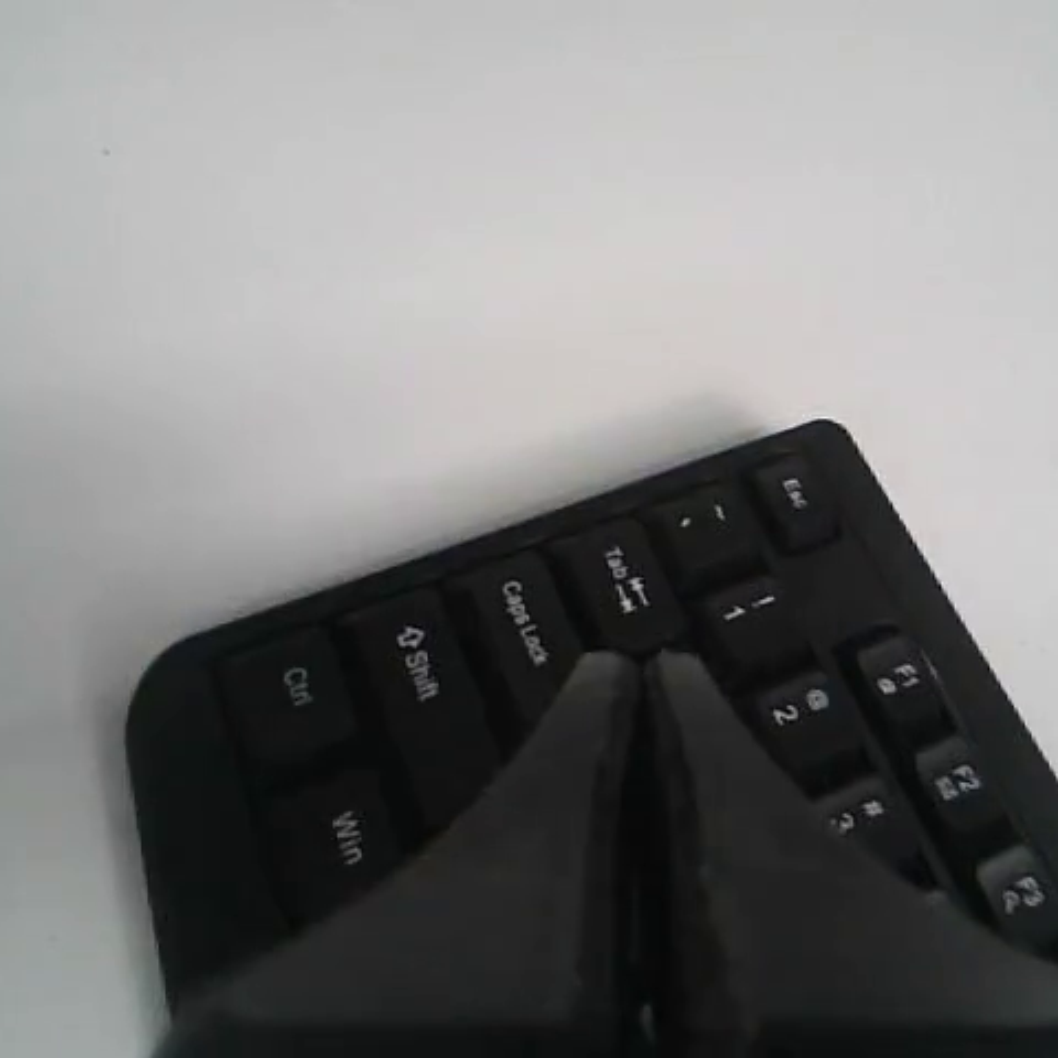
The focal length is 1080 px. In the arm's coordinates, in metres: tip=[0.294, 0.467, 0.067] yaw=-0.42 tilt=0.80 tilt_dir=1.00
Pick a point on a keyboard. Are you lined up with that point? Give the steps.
Keyboard: at (309, 737)
Where the gripper would land, going straight down: (554, 863)
Error right in the picture ≈ -0.042 m
Error up in the picture ≈ 0.015 m
Picture right, in the arm's axes = (cos(yaw), sin(yaw)) = (cos(-0.42), sin(-0.42)) = (0.913, -0.408)
Picture up, in the arm's axes = (-sin(yaw), cos(yaw)) = (0.408, 0.913)
Move = error right × picture right + error up × picture up = -0.042 × (0.913, -0.408) + 0.015 × (0.408, 0.913) = (-0.032, 0.031) m
Target = tip + move = (0.294, 0.467) + (-0.032, 0.031) = (0.262, 0.498) m
Length of the move = √((-0.032)² + 0.031²) = 0.045 m
Lined up (within 0.02 m)? 0.045 ≥ 0.02, so no
